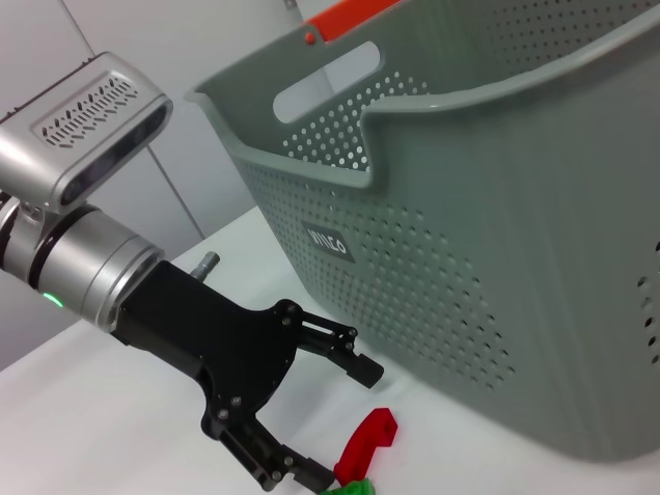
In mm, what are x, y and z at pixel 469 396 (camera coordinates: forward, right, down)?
(345, 77, 82)

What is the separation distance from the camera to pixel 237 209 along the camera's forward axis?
86.1 cm

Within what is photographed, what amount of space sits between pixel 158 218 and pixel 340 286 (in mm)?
476

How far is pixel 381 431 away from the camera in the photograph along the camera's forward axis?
14.46 inches

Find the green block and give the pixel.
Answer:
[349,488]

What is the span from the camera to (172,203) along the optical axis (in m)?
0.825

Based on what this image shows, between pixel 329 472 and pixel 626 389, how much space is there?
0.162m

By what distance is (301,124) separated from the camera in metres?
0.536

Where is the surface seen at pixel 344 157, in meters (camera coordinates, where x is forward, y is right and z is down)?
(0.562, 0.013, -0.081)

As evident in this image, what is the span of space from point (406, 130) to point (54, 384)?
1.680ft

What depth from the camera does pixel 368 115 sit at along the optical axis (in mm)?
239

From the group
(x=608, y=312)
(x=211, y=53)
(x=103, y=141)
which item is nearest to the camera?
(x=608, y=312)

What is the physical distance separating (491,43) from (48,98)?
15.02 inches

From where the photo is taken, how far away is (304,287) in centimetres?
56.0

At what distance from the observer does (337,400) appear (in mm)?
417

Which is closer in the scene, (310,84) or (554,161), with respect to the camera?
(554,161)

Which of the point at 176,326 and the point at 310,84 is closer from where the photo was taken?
the point at 176,326

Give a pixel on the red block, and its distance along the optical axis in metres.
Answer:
[366, 439], 0.365 metres

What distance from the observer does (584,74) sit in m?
0.188
